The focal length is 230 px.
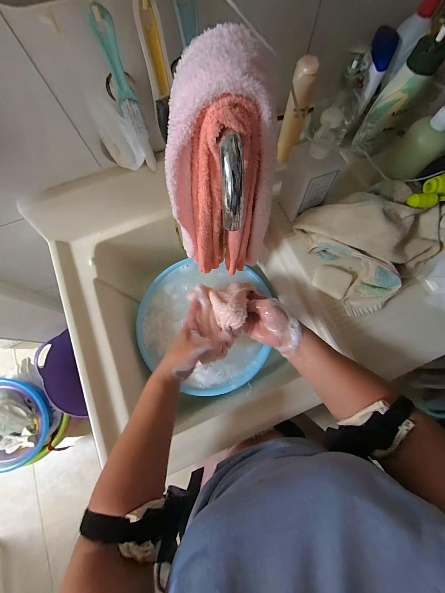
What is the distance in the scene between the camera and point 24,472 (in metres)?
1.153

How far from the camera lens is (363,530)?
0.612 ft

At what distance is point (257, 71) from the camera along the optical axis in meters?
0.195

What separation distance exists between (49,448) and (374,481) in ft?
4.184

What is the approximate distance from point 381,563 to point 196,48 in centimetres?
42.6

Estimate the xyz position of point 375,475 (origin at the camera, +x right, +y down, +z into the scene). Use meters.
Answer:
(0.150, 0.175, 0.226)

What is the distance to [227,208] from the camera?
0.792 ft

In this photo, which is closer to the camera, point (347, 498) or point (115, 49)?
point (347, 498)

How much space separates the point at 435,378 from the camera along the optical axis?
1279 mm

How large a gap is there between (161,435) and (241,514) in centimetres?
14.5

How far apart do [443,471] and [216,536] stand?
25.1 centimetres

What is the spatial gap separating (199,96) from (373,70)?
0.461 meters

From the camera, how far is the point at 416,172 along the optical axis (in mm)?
427

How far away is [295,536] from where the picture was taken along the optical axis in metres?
0.197

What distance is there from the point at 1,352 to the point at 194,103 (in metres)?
1.760

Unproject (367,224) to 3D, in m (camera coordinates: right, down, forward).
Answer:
(0.253, -0.125, 0.401)

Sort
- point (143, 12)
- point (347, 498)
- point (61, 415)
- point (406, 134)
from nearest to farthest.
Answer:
point (347, 498) < point (143, 12) < point (406, 134) < point (61, 415)

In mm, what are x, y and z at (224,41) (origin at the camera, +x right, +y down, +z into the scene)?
(2, -209, 188)

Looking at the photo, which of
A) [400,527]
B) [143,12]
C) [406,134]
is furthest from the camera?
[406,134]

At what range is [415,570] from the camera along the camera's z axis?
0.521 feet

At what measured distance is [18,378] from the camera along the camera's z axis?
1.018 m

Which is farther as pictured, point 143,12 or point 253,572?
point 143,12

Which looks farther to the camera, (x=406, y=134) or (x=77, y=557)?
(x=406, y=134)
